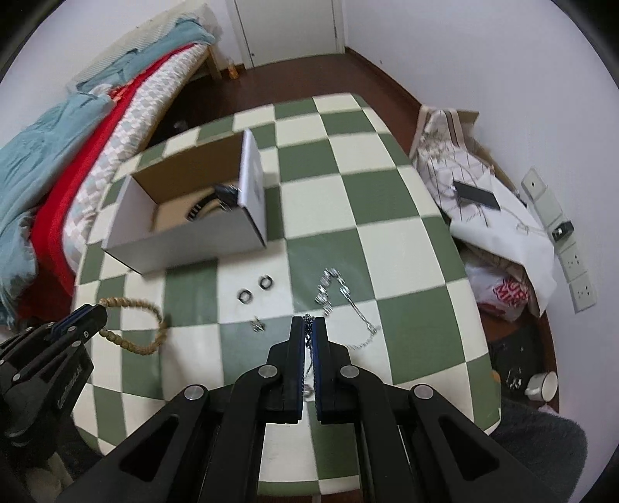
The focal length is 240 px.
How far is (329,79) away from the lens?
125.5cm

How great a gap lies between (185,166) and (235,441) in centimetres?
29.9

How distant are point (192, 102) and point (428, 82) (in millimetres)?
1645

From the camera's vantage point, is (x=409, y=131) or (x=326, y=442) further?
(x=409, y=131)

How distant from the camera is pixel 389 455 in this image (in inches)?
1.53

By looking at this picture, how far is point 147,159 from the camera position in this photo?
36.2 centimetres

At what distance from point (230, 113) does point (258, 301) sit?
1.41 metres

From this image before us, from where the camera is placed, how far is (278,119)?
0.34 meters

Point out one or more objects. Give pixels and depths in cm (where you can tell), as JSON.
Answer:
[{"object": "silver necklace", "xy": [341, 298]}, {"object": "phone", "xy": [480, 197], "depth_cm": 50.5}, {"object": "mug", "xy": [542, 383]}, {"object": "small charm", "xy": [257, 325], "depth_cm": 20.8}, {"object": "thin silver chain", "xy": [308, 339]}, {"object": "bead bracelet", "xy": [134, 310]}]

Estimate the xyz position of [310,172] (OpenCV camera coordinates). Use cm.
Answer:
(0.3, -11.1, 28.0)

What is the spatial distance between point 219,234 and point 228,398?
0.547ft

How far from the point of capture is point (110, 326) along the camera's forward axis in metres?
0.22

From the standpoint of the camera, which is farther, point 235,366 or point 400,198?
point 400,198

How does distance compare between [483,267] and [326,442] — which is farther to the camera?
[483,267]

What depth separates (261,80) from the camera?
4.499 feet

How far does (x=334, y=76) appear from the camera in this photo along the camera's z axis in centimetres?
127.6

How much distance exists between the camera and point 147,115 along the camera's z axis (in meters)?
0.55

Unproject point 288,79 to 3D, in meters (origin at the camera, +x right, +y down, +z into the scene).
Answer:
(-0.142, -1.303, 1.321)
